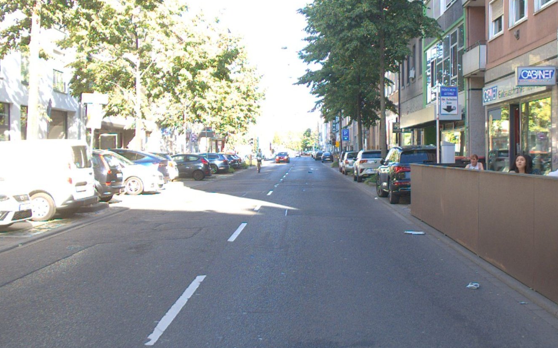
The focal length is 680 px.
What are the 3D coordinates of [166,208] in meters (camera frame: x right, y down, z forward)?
(-3.07, 0.89, 18.97)

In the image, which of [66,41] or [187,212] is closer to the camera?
[187,212]

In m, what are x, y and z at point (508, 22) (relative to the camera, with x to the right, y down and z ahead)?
(7.74, -4.89, 22.42)

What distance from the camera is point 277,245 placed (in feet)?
35.4

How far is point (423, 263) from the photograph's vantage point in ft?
30.6

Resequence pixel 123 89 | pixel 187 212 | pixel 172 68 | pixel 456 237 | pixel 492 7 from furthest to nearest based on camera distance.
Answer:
1. pixel 123 89
2. pixel 172 68
3. pixel 492 7
4. pixel 187 212
5. pixel 456 237

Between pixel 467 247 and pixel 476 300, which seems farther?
pixel 467 247

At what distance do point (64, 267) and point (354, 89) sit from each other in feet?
105

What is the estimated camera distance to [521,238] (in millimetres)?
8183

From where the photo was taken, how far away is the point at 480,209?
33.4 ft

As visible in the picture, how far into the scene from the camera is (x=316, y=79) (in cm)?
4189

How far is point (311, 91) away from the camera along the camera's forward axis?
40428 millimetres

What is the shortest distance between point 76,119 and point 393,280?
105ft

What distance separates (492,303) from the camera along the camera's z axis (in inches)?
276

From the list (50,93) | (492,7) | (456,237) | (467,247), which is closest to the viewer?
(467,247)

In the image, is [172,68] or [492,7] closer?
[492,7]

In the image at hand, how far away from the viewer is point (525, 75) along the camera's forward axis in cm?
1788

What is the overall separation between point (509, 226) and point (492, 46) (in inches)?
680

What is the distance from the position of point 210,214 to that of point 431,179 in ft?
18.3

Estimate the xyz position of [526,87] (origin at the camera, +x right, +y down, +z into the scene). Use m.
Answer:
(7.48, -2.51, 20.15)

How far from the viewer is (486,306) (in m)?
6.89

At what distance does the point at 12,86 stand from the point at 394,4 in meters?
16.8

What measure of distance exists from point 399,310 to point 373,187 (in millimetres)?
20843
